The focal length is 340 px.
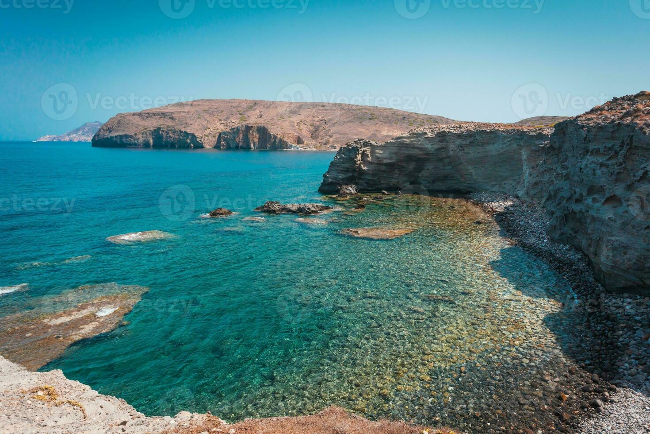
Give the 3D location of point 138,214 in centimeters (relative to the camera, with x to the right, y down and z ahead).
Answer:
(-2662, -35, 4831)

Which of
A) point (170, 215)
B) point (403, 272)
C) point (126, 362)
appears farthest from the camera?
point (170, 215)

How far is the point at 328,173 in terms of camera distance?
64.7 m

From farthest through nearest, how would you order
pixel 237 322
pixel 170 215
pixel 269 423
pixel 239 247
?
pixel 170 215 > pixel 239 247 > pixel 237 322 > pixel 269 423

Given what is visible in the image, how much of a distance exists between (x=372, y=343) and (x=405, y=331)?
2224 millimetres

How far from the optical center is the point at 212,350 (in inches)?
699

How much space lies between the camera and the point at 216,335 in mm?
19172

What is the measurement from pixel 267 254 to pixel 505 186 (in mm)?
38179

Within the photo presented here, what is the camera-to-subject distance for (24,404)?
38.3ft

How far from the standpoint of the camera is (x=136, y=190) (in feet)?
225

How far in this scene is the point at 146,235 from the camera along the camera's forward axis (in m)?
37.8

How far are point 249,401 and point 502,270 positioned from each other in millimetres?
21240

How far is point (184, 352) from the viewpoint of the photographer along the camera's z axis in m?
17.6

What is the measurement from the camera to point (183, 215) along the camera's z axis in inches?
1890

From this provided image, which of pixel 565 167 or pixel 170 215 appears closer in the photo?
pixel 565 167

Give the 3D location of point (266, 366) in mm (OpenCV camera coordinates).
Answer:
(-2851, 7240, 16500)

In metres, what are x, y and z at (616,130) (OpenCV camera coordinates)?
(18.97, -5.63, 22.09)

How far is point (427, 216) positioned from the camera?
1730 inches

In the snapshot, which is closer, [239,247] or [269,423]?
[269,423]

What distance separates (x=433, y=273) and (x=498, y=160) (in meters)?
32.8

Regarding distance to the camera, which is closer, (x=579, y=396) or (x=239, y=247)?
(x=579, y=396)

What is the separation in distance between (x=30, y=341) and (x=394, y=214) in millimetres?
37877

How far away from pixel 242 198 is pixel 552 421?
55254 mm
